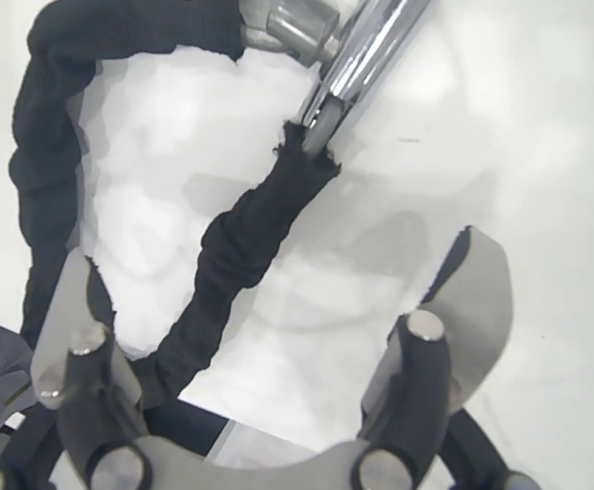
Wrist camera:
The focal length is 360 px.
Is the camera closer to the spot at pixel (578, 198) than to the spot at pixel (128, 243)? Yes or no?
yes

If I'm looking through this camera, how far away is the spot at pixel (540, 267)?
0.142 m

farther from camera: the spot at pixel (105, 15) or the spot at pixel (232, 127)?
the spot at pixel (232, 127)

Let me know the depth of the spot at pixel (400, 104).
0.118 m

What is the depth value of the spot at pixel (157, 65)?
0.124 m

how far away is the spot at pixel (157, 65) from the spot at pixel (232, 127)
0.035 m

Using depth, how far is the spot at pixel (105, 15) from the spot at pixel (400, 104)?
0.097 m

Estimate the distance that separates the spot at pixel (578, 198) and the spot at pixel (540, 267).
0.030 m

